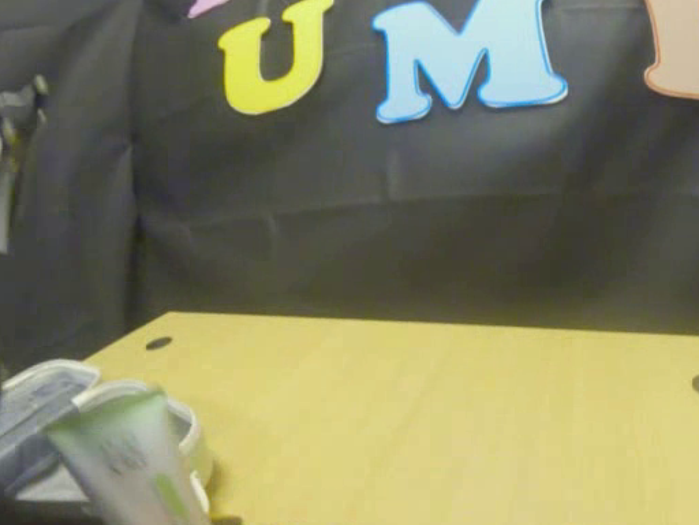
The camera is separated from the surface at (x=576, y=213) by 61 cm.
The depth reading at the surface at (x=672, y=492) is 21 cm.
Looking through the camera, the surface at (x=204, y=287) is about 107 cm away.
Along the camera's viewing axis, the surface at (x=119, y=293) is 117 cm out.
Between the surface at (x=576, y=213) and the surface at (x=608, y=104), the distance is 21 cm.
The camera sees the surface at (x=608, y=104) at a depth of 55 cm.
